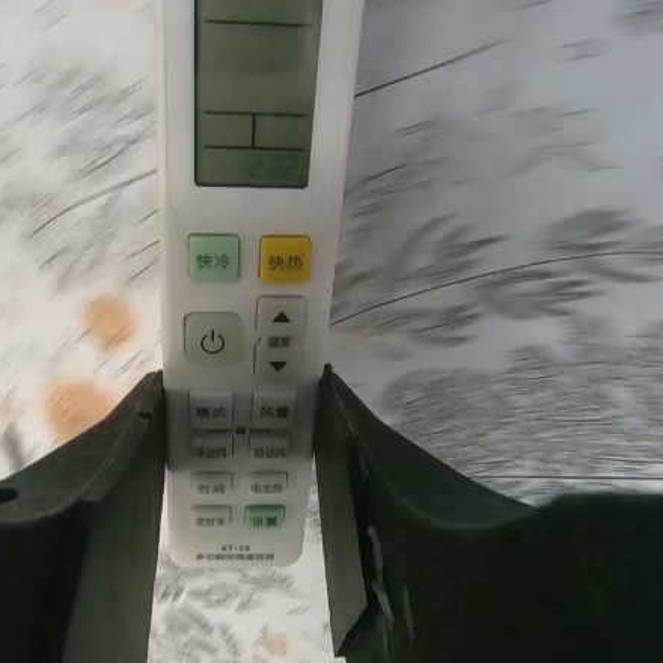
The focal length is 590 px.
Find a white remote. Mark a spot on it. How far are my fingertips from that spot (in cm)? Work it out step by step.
Where the fingertips would meet: at (245, 384), depth ≈ 14.9 cm
White remote: at (258, 15), depth ≈ 9.8 cm
Forward = object depth − fingertip depth = 9.8 − 14.9 = -5.1 cm
Right of the fingertips ≈ 0.3 cm
Down from the fingertips ≈ -6.8 cm
Total distance = √(forward² + right² + down²) = √((-5.1)² + 0.3² + (-6.8)²) = 8.5 cm
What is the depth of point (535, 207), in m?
0.14
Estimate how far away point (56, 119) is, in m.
0.17
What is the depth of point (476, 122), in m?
0.13
